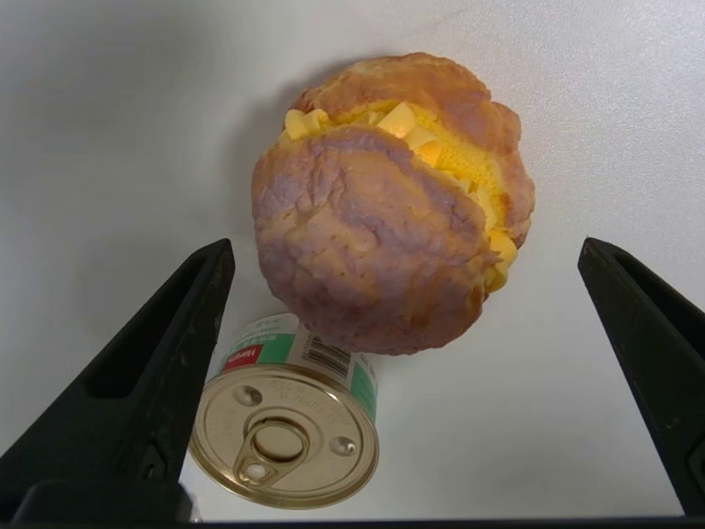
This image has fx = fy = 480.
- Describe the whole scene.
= A round, browned bun with a yellow filling sits on a plain, light-coloured surface, next to a tin can with a pull-tab lid. The can has a white, green and red label with a barcode. Two dark gripper fingers reach in from the left and right edges of the view.
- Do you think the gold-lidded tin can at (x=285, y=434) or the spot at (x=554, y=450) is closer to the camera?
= gold-lidded tin can at (x=285, y=434)
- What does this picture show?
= It shows a filled bun and a pull-tab tin can on a pale surface, seen between two dark gripper fingers.
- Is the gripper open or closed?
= It is open.
